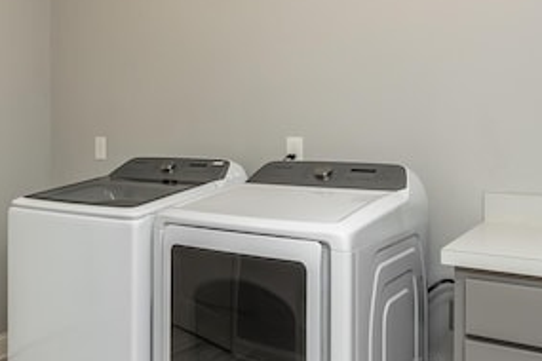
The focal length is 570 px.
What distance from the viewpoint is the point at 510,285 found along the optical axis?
1.42 m

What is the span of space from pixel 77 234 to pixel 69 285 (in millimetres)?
176

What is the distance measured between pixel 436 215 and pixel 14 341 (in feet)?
5.27

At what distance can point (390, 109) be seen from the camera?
2.14m

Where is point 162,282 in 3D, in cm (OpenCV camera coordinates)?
(-33, 31, 176)

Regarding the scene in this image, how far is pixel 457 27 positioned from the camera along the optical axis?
1.99 metres

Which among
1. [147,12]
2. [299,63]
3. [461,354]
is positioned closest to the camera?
[461,354]

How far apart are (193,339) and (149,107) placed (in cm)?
141

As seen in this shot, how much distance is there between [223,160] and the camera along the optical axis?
2386 mm

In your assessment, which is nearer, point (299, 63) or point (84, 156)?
point (299, 63)

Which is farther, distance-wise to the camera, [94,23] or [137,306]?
[94,23]

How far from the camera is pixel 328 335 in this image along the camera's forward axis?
148cm

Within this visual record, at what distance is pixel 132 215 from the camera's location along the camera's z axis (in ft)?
5.78

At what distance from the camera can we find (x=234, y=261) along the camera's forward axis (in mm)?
1616

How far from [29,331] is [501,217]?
5.54 feet

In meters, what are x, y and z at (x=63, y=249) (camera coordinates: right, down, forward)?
(-0.70, 0.23, 1.91)

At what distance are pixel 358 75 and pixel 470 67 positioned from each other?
424 millimetres

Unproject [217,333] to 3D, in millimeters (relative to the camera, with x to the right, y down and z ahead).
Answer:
(-156, 438, 1679)

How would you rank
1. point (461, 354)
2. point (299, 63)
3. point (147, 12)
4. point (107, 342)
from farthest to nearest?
point (147, 12) → point (299, 63) → point (107, 342) → point (461, 354)

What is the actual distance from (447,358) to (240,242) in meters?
1.02

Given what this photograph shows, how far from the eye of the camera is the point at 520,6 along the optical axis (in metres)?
1.88

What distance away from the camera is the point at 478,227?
189 centimetres

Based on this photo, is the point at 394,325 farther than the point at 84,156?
No
